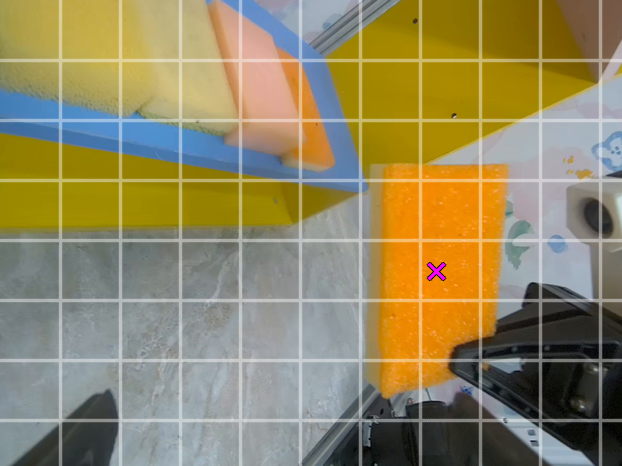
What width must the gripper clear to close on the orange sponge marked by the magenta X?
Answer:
Around 7.4 cm across.
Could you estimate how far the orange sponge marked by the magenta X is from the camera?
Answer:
Maybe 18.2 cm.
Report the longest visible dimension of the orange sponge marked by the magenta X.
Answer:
About 11.4 cm.
